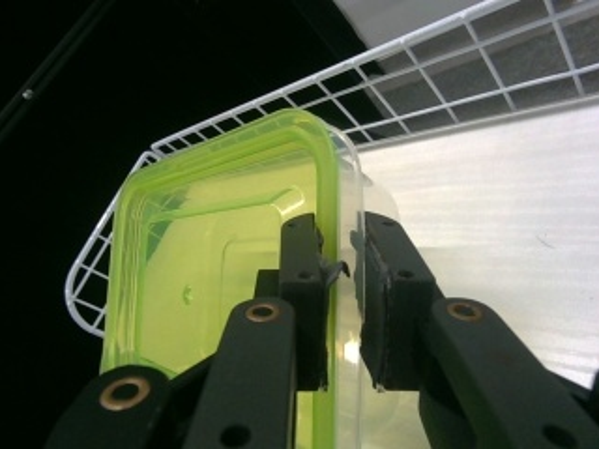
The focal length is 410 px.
The depth of the surface at (68, 186) is 41.8 inches.
The depth at the surface at (541, 345) is 4.7 inches.
The surface at (476, 212) appears at a camera distance of 6.2 inches.
The distance separating the surface at (287, 345) and the surface at (300, 34) is roughly 51.9 inches.
In camera coordinates, the surface at (590, 144) has a depth of 5.6 inches.
The surface at (287, 345) appears at a camera distance of 2.5 inches.
The surface at (300, 34) lies at roughly 48.7 inches from the camera.
The distance from the camera to the surface at (2, 421) comes out to 38.7 inches.
